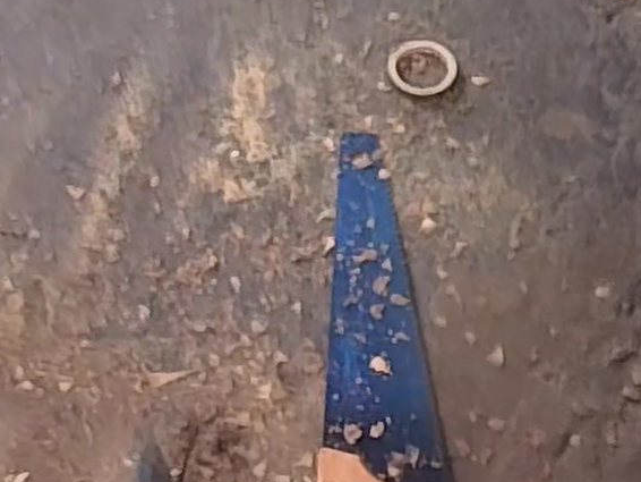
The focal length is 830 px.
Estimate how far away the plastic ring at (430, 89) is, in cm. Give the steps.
Opposite edges: (386, 69), (458, 69)
Physical size ~ 7.5 cm
Size in the image = 458 - 386 = 72 px
Depth = focal length * physical size / size in the image = 830 * 7.5 / 72 = 86.5 cm
